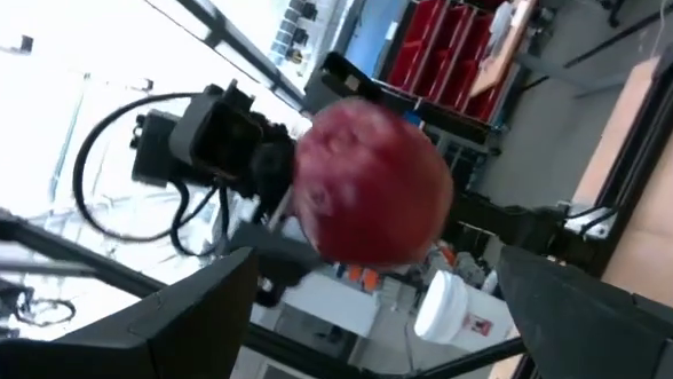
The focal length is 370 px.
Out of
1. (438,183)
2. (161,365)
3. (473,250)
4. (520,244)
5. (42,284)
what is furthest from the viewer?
(473,250)

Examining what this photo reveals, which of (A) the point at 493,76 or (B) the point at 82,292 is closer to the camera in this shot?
(A) the point at 493,76

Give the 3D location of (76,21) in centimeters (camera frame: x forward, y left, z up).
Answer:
(220.9, 154.1, 99.5)

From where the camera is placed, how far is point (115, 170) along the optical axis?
2.871m

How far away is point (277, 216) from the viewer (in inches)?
10.12

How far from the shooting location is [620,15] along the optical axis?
8.768 ft

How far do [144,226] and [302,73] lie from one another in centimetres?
256.6

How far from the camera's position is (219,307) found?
8.0cm

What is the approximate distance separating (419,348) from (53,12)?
4004mm

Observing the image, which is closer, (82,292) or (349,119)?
(349,119)

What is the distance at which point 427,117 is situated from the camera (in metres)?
4.310

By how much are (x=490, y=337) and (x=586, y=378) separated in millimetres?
2418

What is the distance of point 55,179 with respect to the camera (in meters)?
2.456

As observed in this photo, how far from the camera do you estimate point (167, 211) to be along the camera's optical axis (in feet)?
12.093

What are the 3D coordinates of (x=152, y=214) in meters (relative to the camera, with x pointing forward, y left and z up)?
(3.500, 1.739, -0.239)

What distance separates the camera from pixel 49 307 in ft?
7.957

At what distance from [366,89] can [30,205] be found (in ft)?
9.413

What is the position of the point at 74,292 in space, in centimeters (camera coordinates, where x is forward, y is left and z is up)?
(276.9, 197.4, -77.7)

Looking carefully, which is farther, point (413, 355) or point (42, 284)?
point (413, 355)

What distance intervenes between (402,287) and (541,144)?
5.705 feet

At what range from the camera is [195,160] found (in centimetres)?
24.2

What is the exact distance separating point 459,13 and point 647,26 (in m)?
2.117

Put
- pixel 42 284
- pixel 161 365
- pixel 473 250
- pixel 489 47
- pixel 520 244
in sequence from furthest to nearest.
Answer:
pixel 473 250 > pixel 489 47 > pixel 42 284 > pixel 520 244 > pixel 161 365
